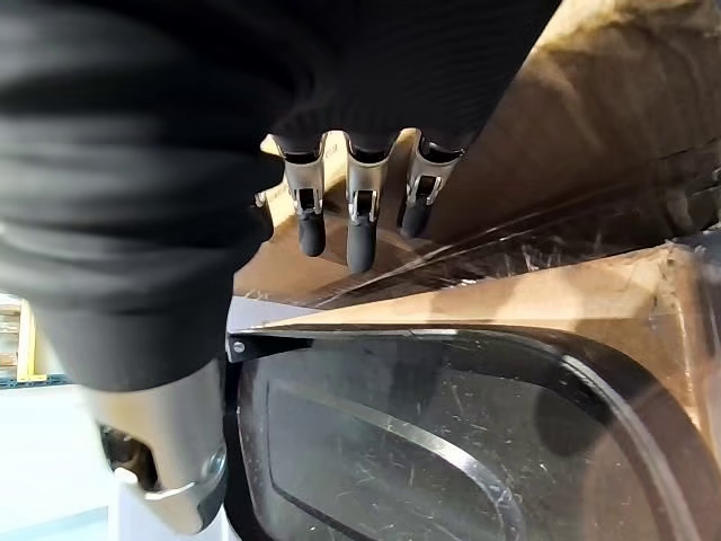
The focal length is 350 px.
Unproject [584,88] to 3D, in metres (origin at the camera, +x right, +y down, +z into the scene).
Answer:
(0.062, -0.052, 0.092)

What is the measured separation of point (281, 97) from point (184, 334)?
0.041 m

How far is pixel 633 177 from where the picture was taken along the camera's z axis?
12.5 centimetres

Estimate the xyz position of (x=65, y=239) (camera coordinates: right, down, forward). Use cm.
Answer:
(-3.7, -0.6, 4.8)

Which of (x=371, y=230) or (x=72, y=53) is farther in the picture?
(x=371, y=230)

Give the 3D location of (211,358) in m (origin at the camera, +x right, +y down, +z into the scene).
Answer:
(-0.025, 0.014, 0.068)

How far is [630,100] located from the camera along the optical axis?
9.5 cm

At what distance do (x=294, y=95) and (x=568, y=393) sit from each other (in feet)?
0.328

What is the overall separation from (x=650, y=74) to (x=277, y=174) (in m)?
0.097

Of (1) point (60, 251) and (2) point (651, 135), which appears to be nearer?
(1) point (60, 251)

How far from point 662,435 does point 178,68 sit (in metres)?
0.118

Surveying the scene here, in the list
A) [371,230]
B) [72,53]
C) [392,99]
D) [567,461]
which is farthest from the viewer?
[371,230]

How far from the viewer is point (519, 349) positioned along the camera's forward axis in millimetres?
105

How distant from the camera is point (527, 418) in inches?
4.12

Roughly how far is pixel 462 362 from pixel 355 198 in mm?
70

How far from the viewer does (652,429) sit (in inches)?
3.19

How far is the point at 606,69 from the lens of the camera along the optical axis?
8.7 cm

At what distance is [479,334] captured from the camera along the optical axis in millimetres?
114

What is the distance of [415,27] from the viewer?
2.08 inches

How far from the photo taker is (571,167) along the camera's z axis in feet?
0.404

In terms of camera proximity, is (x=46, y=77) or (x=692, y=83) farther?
(x=692, y=83)

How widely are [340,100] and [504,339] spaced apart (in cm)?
8.1

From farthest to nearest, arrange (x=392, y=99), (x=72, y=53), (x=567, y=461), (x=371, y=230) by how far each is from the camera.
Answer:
(x=371, y=230)
(x=567, y=461)
(x=392, y=99)
(x=72, y=53)
